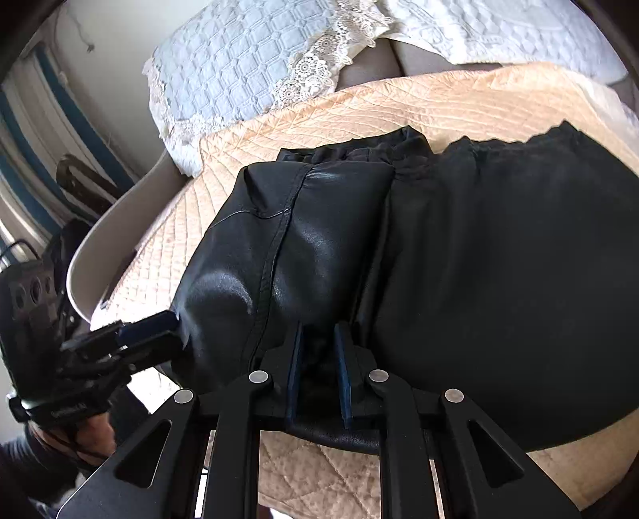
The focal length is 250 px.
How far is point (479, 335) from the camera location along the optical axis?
102 millimetres

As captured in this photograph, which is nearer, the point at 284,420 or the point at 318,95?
the point at 284,420

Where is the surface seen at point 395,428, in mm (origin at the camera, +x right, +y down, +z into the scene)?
(21, 44, 55)

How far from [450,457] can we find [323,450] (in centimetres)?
8.5

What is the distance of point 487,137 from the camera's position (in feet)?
0.712

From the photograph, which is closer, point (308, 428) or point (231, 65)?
point (308, 428)

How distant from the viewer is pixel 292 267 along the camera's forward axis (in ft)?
0.453

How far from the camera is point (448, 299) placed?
0.395 feet

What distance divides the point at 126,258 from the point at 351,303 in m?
0.604

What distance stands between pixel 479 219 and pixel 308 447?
173 millimetres

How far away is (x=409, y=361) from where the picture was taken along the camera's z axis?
0.111m

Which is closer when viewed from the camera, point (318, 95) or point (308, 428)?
point (308, 428)

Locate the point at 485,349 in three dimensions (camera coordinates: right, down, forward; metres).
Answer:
(0.084, 0.040, 0.097)

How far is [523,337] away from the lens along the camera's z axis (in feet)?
0.286

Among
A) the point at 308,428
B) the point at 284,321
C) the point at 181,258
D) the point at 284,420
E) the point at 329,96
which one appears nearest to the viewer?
the point at 284,420

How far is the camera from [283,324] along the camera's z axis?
0.124 m

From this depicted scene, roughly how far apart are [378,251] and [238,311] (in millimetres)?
89

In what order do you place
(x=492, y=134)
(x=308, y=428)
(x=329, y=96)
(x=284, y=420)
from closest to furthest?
(x=284, y=420) → (x=308, y=428) → (x=492, y=134) → (x=329, y=96)

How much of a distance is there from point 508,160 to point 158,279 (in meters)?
0.437

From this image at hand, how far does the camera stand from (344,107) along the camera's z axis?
42.1cm

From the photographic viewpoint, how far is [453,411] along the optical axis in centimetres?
5.8

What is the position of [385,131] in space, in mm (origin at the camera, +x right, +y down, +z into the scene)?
(106, -210, 328)

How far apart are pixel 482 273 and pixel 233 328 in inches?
5.73
